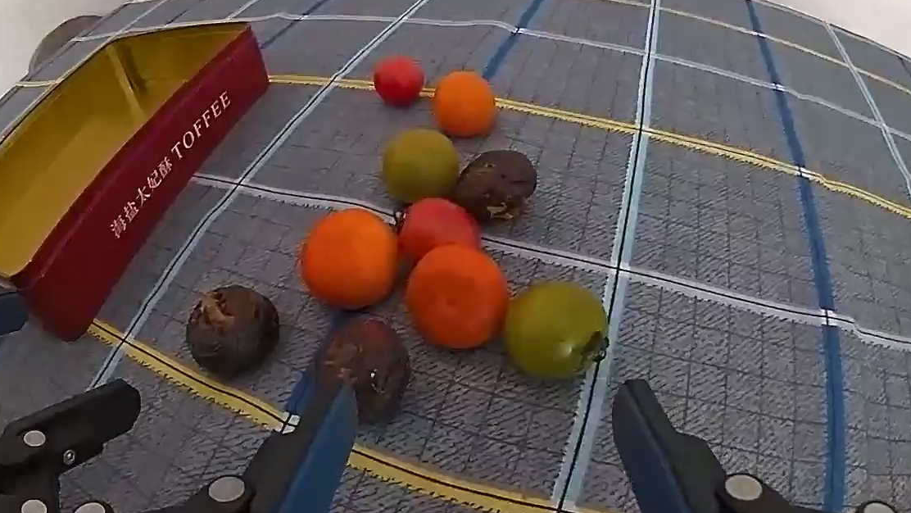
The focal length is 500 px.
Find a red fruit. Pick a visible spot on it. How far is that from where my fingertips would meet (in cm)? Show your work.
Where the fingertips would meet: at (487, 396), depth ~ 12.9 cm
Red fruit: at (435, 221), depth ~ 20.1 cm
Forward = object depth - fingertip depth = 20.1 - 12.9 = 7.2 cm
Right of the fingertips ~ -2.0 cm
Down from the fingertips ~ -5.1 cm
Straight-line distance = sqrt(forward**2 + right**2 + down**2) = sqrt(7.2**2 + (-2.0)**2 + (-5.1)**2) = 9.0 cm
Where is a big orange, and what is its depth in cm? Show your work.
Position in the image: (348, 251)
Edges: (348, 209), (348, 309)
Span in pixels = 309 - 209 = 100 px
Physical span ~ 4.0 cm
Distance from the camera = focal length * physical span / span in pixels = 500 * 4.0 / 100 = 20.0 cm
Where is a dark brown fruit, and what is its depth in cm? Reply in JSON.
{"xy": [234, 321], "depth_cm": 17.4}
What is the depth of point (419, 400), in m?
0.179
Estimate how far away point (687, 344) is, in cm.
19.0
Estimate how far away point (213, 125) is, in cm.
27.8
